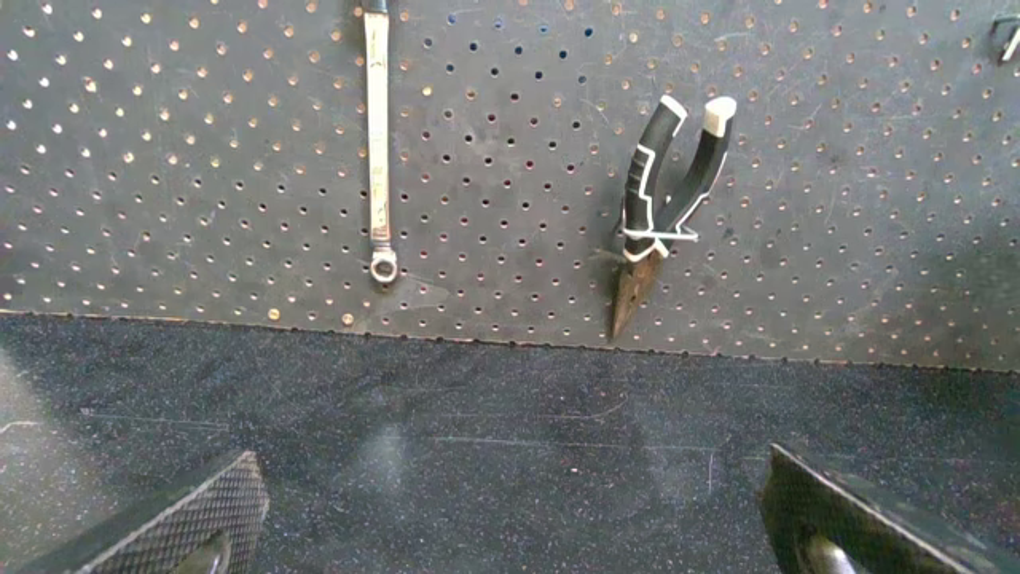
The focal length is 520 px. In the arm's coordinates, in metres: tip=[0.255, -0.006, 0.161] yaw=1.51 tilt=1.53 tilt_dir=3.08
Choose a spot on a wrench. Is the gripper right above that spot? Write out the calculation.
Wrench: at (378, 145)
Where the gripper would land: below the image
Gap right in the image ≈ -0.090 m
Gap up in the image ≈ 0.244 m
Image right, in the arm's axes = (cos(yaw), sin(yaw)) = (cos(1.51), sin(1.51)) = (0.061, 0.998)
Image up, in the arm's axes = (-sin(yaw), cos(yaw)) = (-0.998, 0.061)
Move = gap right × image right + gap up × image up = -0.090 × (0.061, 0.998) + 0.244 × (-0.998, 0.061) = (-0.249, -0.075) m
New position = tip + move = (0.255, -0.006) + (-0.249, -0.075) = (0.006, -0.081) m
Length of the move = √((-0.249)² + (-0.075)²) = 0.260 m
Lined up (within 0.02 m)? 0.260 ≥ 0.02, so no
